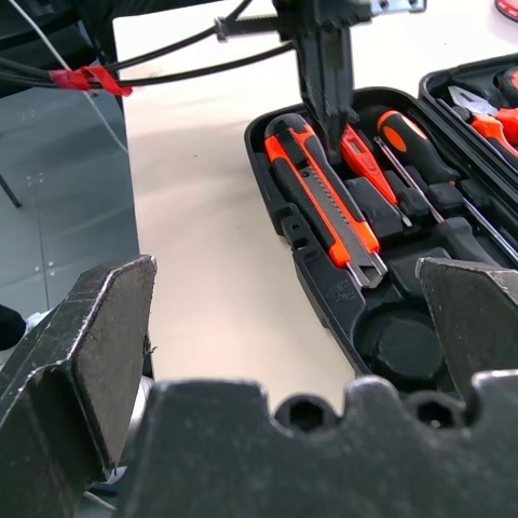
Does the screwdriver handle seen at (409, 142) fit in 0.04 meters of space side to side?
yes
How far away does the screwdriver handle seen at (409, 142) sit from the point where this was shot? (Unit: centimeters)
23.9 centimeters
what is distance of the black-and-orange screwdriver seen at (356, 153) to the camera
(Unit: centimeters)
24.1 centimeters
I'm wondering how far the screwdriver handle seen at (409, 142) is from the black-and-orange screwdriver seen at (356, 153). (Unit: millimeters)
30 millimeters
